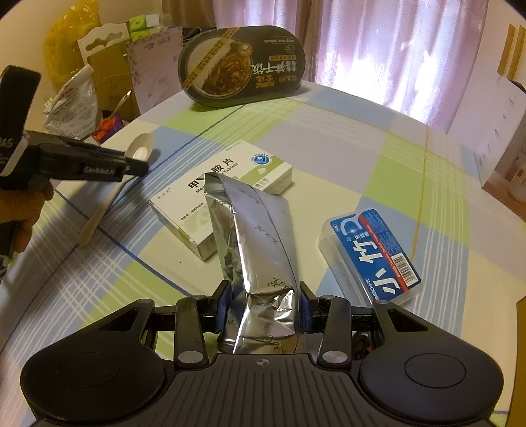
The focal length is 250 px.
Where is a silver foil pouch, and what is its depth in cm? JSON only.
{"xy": [251, 221], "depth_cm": 12.5}
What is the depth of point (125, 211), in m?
0.229
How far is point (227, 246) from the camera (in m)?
0.126
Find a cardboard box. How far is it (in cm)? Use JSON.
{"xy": [179, 205], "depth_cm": 20.0}
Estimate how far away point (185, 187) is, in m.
0.213
